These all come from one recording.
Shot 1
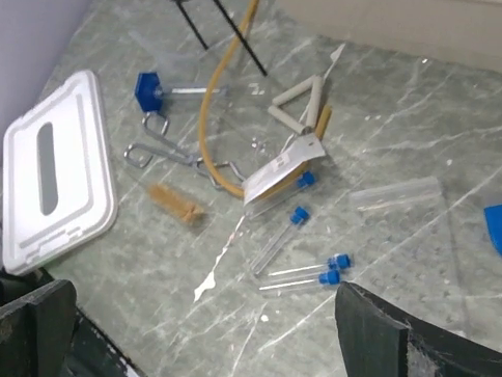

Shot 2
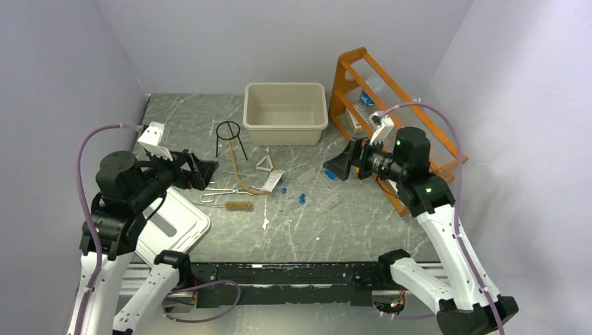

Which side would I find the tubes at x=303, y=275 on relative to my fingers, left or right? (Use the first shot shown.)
To center on the tubes at x=303, y=275, the arm must translate right.
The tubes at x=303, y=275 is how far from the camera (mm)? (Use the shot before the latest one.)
Measured from the camera, the tubes at x=303, y=275 is 447 millimeters away.
